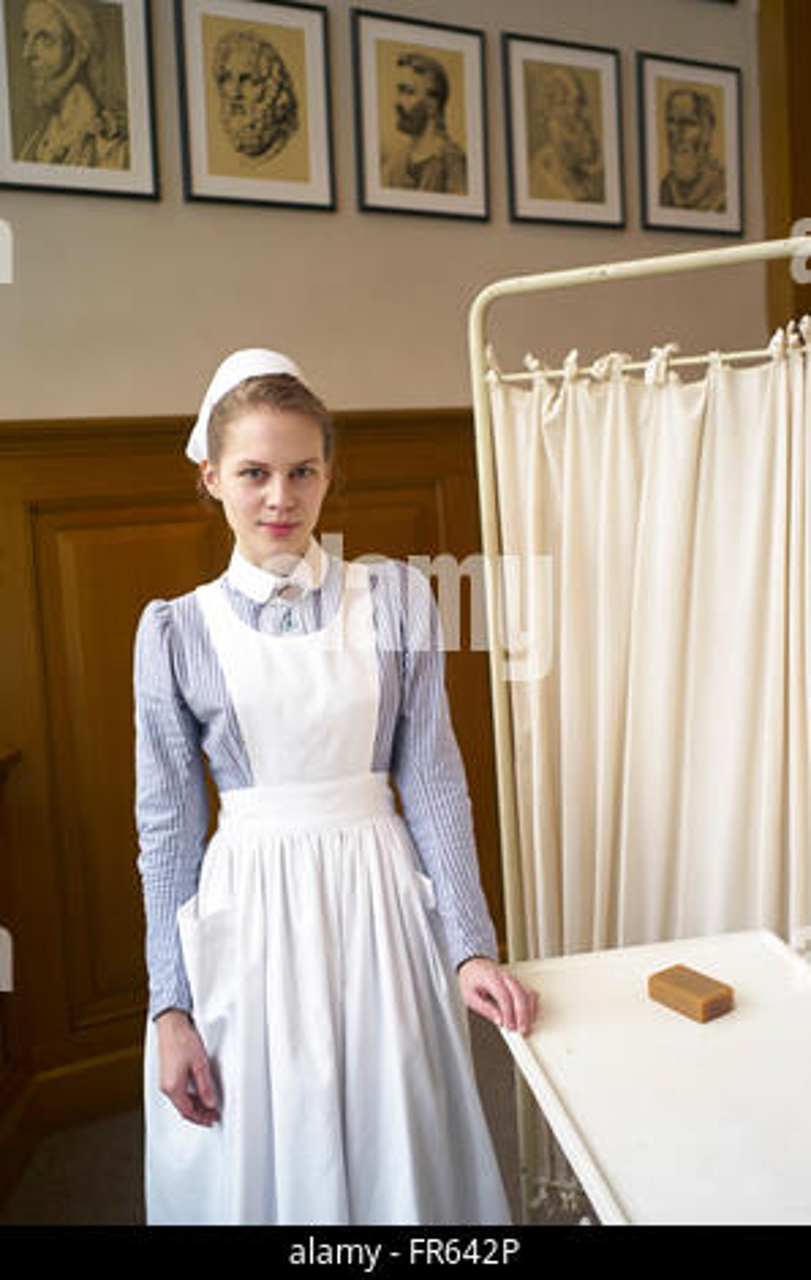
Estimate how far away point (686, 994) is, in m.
1.089
